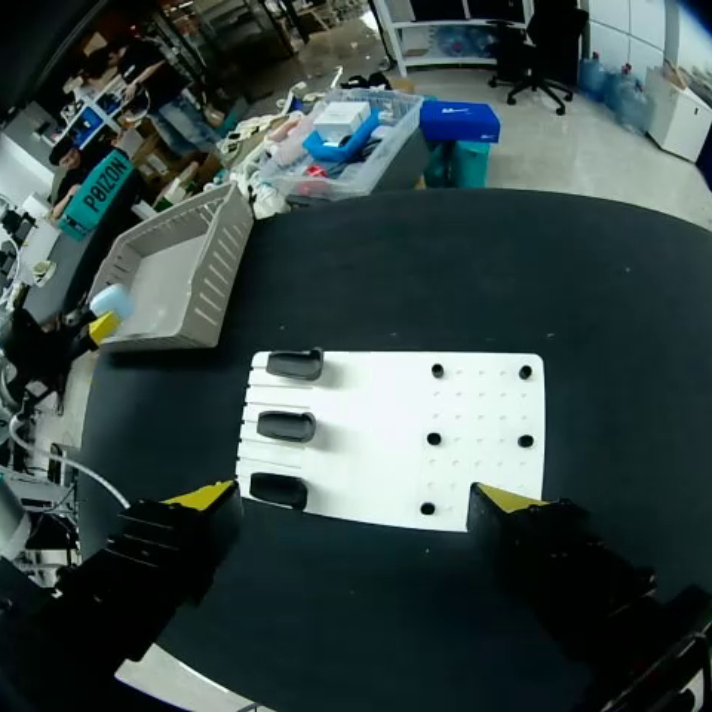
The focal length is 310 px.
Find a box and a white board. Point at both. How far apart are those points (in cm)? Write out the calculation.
Box: pixel (178, 267), depth ≈ 46.1 cm
White board: pixel (467, 408), depth ≈ 25.9 cm
Gap in the image plane ≈ 45.8 cm
Depth gap = 46.1 − 25.9 = 20.2 cm
Straight-line distance = √(gap in the image plane² + depth gap²) = √(45.8² + 20.2²) = 50.1 cm
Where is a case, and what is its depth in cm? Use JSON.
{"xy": [109, 303], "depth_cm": 27.2}
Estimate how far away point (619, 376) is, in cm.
22.7
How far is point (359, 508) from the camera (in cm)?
26.2
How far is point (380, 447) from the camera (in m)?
0.272
